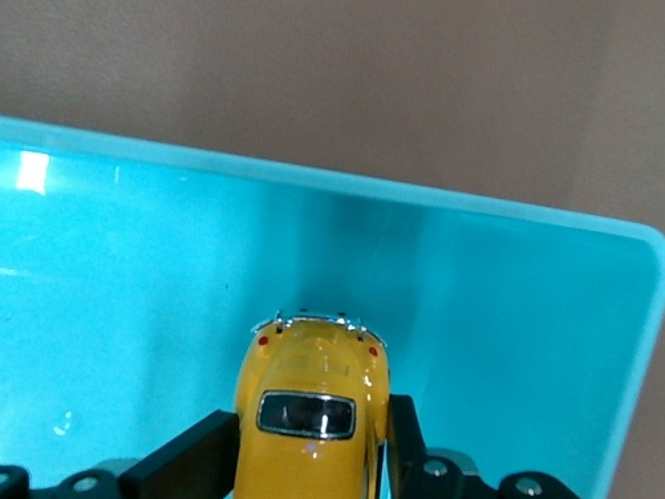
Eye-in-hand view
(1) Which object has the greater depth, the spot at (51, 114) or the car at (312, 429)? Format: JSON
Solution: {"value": "spot at (51, 114)"}
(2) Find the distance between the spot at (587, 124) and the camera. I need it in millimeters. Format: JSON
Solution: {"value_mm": 229}
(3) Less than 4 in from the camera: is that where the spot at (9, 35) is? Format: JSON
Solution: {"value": false}
